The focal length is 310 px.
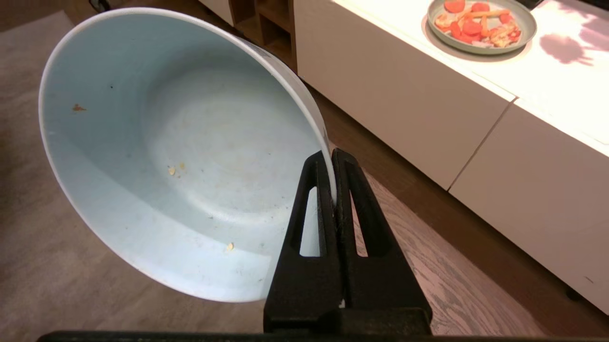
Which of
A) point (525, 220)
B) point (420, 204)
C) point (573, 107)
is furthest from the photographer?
point (420, 204)

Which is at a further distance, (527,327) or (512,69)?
(527,327)

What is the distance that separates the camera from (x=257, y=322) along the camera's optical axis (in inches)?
27.54

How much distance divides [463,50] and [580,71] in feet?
0.66

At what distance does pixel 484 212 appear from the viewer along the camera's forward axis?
703 mm

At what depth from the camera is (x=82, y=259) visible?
0.80m

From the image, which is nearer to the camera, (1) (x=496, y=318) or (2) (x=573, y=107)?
(2) (x=573, y=107)

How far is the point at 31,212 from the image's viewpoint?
2.876 feet

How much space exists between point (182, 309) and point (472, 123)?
0.76 meters

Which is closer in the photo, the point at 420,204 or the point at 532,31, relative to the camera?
the point at 532,31

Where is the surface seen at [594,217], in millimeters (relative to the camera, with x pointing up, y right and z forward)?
(-76, 484, 510)

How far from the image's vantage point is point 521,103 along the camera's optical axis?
50.3cm

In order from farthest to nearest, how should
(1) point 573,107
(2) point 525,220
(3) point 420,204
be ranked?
(3) point 420,204 → (2) point 525,220 → (1) point 573,107

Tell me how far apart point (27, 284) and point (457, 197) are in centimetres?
109.8

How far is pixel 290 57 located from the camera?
1025 mm

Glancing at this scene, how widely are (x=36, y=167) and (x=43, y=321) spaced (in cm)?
50.1

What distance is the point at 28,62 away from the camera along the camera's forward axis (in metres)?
1.26

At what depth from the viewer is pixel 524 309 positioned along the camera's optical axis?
0.71 m

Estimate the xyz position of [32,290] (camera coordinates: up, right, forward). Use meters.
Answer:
(-0.295, -0.686, 0.761)

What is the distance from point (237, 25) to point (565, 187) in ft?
3.67

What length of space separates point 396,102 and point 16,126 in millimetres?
1271

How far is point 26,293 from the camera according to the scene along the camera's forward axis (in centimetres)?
75.7

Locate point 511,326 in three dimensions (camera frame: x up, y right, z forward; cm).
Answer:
(-35.1, 46.7, 69.1)
